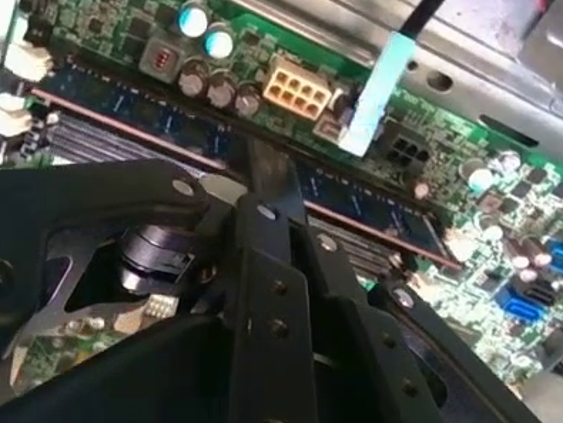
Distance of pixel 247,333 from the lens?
about 78 mm
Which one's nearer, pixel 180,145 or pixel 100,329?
pixel 180,145
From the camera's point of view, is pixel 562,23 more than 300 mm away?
no
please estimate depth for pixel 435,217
about 199 mm
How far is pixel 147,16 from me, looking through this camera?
about 160 mm
